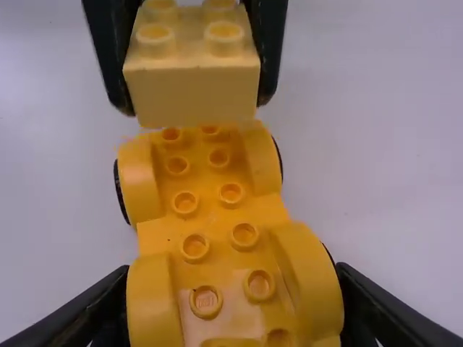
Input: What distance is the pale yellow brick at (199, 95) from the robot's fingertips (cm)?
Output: 6 cm
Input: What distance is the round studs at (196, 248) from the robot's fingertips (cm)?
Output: 2 cm
